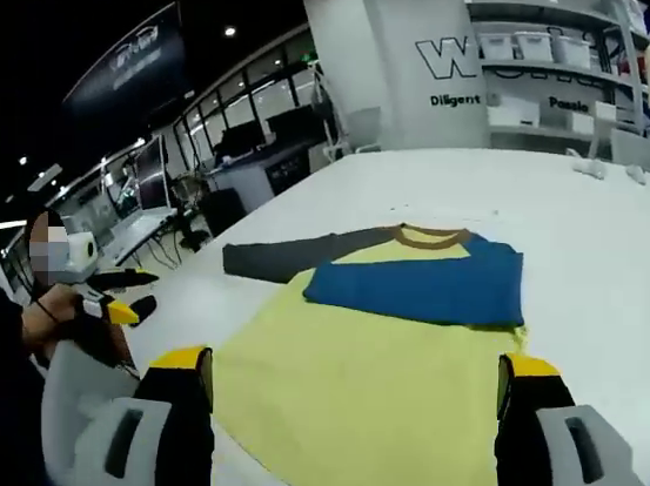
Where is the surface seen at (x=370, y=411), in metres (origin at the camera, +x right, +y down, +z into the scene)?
(0.039, 0.161, 0.194)

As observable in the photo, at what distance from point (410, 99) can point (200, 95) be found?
14.219ft

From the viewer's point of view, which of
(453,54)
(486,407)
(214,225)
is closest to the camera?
(486,407)

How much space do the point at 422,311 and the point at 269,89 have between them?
4.317 metres

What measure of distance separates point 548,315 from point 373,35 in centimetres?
265.9

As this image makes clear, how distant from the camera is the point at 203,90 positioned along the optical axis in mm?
3998

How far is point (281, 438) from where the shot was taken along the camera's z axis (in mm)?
188

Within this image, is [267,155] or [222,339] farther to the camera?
[267,155]

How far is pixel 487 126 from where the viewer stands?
4.787ft

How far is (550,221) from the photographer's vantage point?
0.328 m

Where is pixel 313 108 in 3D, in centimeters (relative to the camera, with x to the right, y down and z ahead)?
(-15.8, -147.2, 244.4)

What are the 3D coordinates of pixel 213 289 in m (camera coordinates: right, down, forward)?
(-0.229, 0.094, 0.466)

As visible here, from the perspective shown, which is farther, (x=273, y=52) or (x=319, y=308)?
(x=273, y=52)

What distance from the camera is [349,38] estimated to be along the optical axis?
1.899 m

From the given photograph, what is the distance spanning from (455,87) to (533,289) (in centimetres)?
251.3

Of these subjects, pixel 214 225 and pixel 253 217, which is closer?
pixel 253 217

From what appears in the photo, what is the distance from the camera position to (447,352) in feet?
0.722

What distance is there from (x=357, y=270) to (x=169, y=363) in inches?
12.86

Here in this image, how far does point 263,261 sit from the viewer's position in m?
0.496

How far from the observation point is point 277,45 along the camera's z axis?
2.870m

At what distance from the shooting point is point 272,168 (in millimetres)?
2231

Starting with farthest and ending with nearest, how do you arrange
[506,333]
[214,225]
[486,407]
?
[214,225], [506,333], [486,407]

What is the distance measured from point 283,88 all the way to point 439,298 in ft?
13.414
